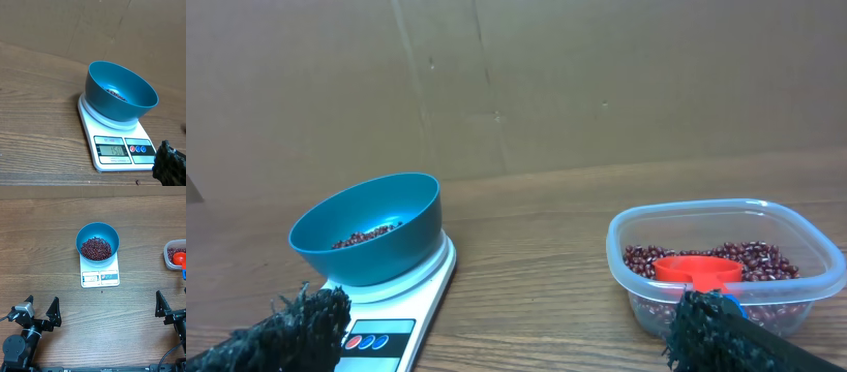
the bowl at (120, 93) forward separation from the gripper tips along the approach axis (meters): 0.334
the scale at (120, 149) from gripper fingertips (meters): 0.252
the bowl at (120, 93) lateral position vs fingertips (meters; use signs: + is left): -0.110
